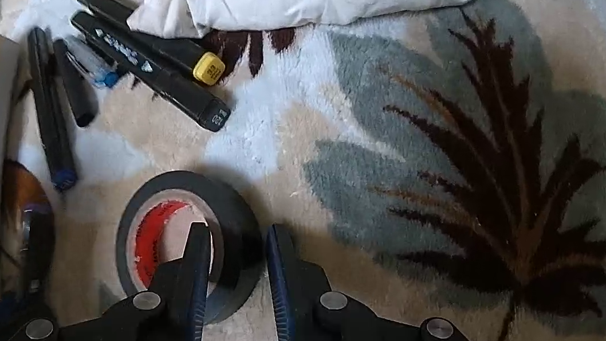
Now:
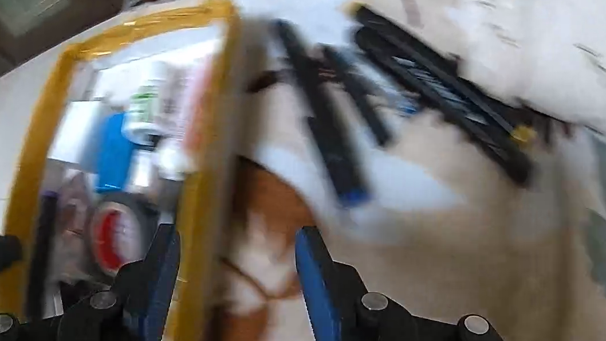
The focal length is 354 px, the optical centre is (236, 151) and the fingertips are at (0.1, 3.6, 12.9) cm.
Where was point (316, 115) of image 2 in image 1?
[40, 109]
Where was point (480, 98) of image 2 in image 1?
[160, 42]
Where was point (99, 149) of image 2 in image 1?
out of view
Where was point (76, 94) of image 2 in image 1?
out of view
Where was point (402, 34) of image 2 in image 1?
[105, 3]
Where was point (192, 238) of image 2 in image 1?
out of view
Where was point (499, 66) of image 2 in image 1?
[158, 0]
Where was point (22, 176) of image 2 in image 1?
out of view
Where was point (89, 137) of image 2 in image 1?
out of view
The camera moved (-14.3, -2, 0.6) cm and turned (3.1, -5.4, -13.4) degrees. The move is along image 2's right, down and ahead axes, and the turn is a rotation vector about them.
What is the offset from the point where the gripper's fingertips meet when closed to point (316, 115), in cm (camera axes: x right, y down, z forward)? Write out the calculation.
Same point in image 1: (40, 109)
Lens distortion: too large to triangulate
Depth ≈ 20.3 cm
Right of the camera = (x - centre x) * depth / focal length = (316 - 236) * 20.3 / 354 = 4.6 cm
Down from the camera = (y - centre y) * depth / focal length = (115 - 151) * 20.3 / 354 = -2.1 cm
Offset = (right, down, depth) - fingertips = (4.6, -2.1, 20.3) - (0.1, 3.6, 12.9) = (4.5, -5.7, 7.4) cm
Between the fingers? no
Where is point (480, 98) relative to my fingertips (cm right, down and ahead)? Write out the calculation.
Same point in image 1: (160, 42)
Lens distortion: too large to triangulate
Depth ≈ 15.6 cm
Right of the camera ≈ 13.1 cm
Down from the camera ≈ -2.9 cm
Offset = (right, down, depth) - fingertips = (13.1, -2.9, 15.6) - (0.1, 3.6, 12.9) = (13.0, -6.5, 2.7) cm
Between the fingers? no
